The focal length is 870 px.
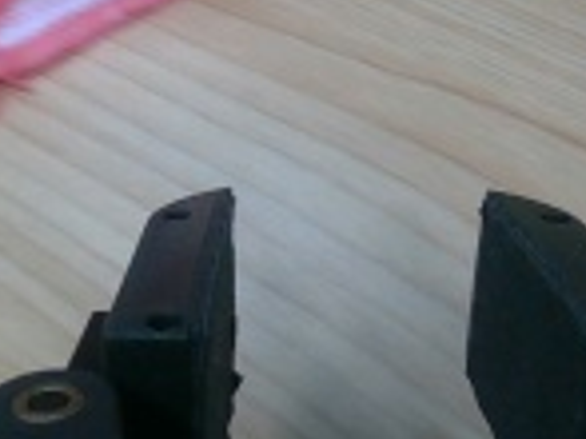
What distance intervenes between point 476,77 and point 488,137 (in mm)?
14

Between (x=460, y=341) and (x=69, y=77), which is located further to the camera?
(x=69, y=77)

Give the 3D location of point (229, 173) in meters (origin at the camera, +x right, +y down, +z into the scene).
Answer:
(-0.011, -0.008, 0.150)

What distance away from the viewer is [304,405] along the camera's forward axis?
12.8 cm

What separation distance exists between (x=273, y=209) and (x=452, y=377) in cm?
4.0

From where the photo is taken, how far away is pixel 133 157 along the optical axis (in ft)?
0.497

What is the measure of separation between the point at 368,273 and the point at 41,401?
7.6 centimetres

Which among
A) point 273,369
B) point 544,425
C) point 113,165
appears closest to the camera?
point 544,425

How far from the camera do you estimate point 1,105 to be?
15.8 centimetres

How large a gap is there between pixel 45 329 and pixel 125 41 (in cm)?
6.1

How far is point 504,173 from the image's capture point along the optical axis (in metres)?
0.150

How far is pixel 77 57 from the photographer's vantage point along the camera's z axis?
0.164 meters

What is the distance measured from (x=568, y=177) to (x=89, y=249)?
0.267ft

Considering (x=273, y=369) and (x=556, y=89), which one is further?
(x=556, y=89)

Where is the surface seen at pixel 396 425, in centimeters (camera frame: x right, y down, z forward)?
(1.5, 3.0, 12.6)

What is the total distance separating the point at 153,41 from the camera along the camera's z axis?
16.6cm

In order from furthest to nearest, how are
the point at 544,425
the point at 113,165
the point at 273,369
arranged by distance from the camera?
1. the point at 113,165
2. the point at 273,369
3. the point at 544,425

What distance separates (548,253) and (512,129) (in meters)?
0.073

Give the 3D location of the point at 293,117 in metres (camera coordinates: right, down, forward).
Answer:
(0.000, -0.018, 0.156)

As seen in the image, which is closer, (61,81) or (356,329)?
(356,329)

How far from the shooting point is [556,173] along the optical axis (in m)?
0.149

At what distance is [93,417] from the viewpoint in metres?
0.068

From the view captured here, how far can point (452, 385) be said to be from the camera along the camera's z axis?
0.129 metres
